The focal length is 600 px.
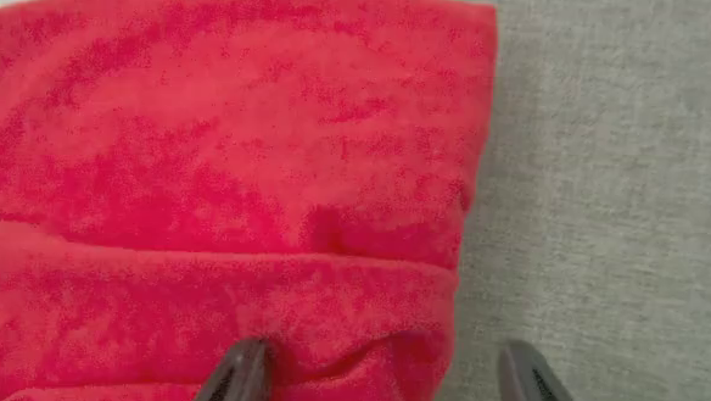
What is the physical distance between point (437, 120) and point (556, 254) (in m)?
0.04

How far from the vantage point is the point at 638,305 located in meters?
0.12

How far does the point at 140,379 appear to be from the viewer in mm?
119

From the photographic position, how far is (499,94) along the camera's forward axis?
0.14 m

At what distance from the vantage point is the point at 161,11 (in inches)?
5.18

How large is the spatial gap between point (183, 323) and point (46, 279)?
3.2 centimetres

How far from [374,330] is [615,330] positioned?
5.4 cm

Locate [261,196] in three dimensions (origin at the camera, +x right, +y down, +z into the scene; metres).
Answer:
(-0.018, 0.000, 0.119)

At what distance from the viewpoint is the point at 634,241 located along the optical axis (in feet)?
0.41

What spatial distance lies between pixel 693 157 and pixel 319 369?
89 millimetres

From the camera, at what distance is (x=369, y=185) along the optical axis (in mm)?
113

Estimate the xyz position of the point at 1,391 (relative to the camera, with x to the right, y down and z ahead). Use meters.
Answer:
(-0.075, 0.040, 0.125)

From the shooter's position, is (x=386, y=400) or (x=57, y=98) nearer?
(x=386, y=400)

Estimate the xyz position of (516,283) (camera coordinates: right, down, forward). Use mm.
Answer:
(36, 18, 131)

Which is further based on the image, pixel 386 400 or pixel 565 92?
pixel 565 92

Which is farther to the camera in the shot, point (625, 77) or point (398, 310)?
point (625, 77)

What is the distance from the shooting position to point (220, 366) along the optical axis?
0.10 meters

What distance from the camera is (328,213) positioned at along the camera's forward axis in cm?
11.2

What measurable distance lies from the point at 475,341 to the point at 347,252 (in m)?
0.04

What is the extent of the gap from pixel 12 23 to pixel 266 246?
7.6cm

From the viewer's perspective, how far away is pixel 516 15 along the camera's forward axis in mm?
141
